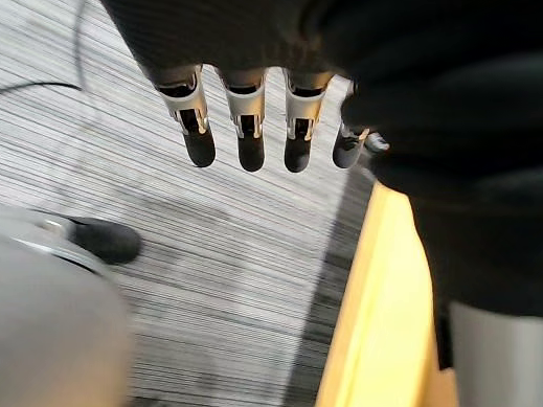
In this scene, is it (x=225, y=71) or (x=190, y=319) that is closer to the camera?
(x=225, y=71)

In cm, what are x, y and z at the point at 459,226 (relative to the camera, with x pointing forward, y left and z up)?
(5.2, -3.1, -0.4)

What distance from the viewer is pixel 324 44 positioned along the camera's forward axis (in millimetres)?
62

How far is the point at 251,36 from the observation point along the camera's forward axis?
0.08m

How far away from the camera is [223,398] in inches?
22.75

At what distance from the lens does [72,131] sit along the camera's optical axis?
519 millimetres

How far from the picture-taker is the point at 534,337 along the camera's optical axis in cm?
4.9

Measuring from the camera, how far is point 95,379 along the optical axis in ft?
0.43

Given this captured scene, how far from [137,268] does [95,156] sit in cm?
19.9

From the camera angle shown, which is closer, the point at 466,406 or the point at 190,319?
the point at 466,406

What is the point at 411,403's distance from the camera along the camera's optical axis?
48.8cm

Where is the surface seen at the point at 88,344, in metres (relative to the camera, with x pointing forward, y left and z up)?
(0.134, 0.079, -0.061)

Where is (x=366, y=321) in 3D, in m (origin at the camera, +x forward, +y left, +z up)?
(0.477, -0.146, -0.181)

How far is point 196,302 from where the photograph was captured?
1.880ft

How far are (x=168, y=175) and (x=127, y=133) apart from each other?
9.7 centimetres

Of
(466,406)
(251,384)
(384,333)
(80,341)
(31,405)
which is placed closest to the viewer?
(466,406)

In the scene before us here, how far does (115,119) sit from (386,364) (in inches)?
23.47

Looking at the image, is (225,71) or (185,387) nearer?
(225,71)

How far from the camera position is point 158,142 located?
1.873ft

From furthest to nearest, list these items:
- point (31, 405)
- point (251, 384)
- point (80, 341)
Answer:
point (251, 384), point (80, 341), point (31, 405)

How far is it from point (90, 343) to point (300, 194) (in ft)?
1.88

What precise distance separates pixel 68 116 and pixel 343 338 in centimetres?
56.9

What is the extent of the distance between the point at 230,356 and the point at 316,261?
0.26m
